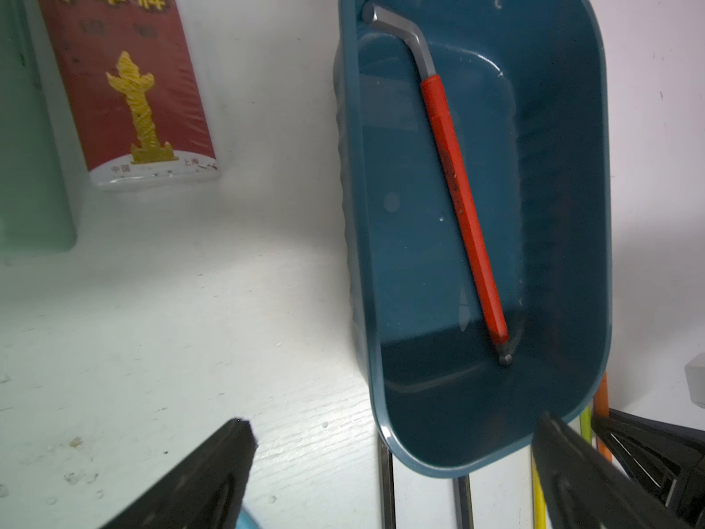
What's the forward offset of the teal storage box at pixel (517, 52) from the fingertips along the tool axis?
Answer: 18.4 centimeters
Looking at the image, does the teal storage box at pixel (517, 52) sit to the right of the end effector? Return a boolean.
Answer: true
State the up/down offset of the teal storage box at pixel (517, 52) from the gripper's pointing line in the tool frame.
Answer: up 11.6 centimeters
